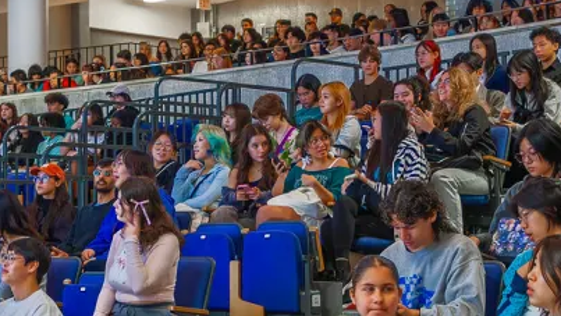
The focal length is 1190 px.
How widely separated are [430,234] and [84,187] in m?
4.49

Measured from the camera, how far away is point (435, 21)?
1272cm

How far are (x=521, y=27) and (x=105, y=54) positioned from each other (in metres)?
13.1

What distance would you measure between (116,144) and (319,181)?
3703mm

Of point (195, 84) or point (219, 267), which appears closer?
point (219, 267)

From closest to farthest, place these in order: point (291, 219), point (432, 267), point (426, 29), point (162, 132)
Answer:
point (432, 267) → point (291, 219) → point (162, 132) → point (426, 29)

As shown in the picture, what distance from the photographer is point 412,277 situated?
445cm

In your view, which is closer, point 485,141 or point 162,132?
point 485,141

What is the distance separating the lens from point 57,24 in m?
22.1

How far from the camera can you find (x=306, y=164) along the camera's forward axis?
6.74 meters

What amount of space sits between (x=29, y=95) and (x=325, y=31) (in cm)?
440

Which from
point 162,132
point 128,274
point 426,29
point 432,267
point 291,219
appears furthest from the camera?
point 426,29

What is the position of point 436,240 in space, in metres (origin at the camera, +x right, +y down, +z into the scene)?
(0.57, 0.31, 4.48)

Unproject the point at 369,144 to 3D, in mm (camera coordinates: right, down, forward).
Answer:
(509, -78, 6964)

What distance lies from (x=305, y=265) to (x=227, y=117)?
2497 mm

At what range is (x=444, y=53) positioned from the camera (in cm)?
1162

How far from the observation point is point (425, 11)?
1415 centimetres

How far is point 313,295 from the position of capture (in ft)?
19.1

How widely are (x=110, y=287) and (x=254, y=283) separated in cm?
82

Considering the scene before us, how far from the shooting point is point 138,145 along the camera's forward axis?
32.3 ft

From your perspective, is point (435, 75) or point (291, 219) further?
point (435, 75)

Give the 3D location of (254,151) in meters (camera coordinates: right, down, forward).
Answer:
(-0.16, -0.04, 7.15)

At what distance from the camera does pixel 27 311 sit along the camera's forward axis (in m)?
4.80
